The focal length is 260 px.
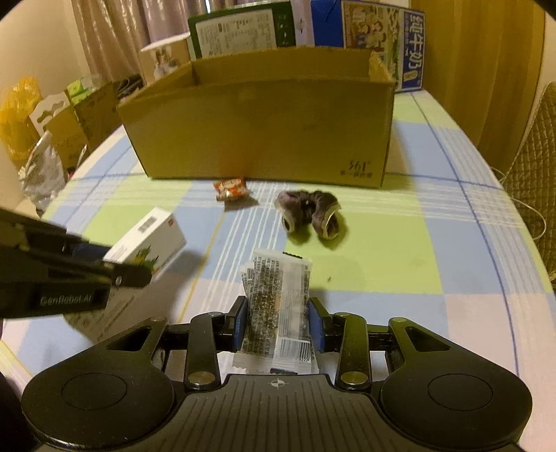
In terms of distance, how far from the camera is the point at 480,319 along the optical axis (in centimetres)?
17.0

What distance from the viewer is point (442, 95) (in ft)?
1.837

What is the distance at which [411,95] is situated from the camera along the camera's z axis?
1.659 feet

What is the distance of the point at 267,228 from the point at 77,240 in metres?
0.183

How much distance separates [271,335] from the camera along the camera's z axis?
0.411ft

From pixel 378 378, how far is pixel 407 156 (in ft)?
1.011

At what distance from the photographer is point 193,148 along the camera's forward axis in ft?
0.995

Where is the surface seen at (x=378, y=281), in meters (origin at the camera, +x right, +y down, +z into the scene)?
(0.088, 0.036, 0.213)

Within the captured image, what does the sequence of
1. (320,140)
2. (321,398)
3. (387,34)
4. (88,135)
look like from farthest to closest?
(88,135) → (387,34) → (320,140) → (321,398)

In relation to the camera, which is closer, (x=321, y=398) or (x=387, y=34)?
(x=321, y=398)

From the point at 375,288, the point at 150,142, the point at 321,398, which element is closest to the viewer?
the point at 321,398

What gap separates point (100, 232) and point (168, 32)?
1.544 metres

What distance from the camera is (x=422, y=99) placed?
0.486m

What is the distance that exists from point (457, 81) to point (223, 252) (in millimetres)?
785

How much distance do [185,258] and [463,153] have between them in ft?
1.446

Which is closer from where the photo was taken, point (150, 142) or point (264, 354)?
point (264, 354)

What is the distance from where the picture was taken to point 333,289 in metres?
0.214

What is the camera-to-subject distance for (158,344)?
0.235 feet

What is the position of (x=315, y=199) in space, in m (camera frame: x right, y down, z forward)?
(0.037, -0.039, 0.250)

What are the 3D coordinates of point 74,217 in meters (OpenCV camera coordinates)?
(-0.335, -0.037, 0.334)

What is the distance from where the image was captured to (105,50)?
1.174m

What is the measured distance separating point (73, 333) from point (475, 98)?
3.388ft

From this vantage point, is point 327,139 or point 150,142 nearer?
point 327,139
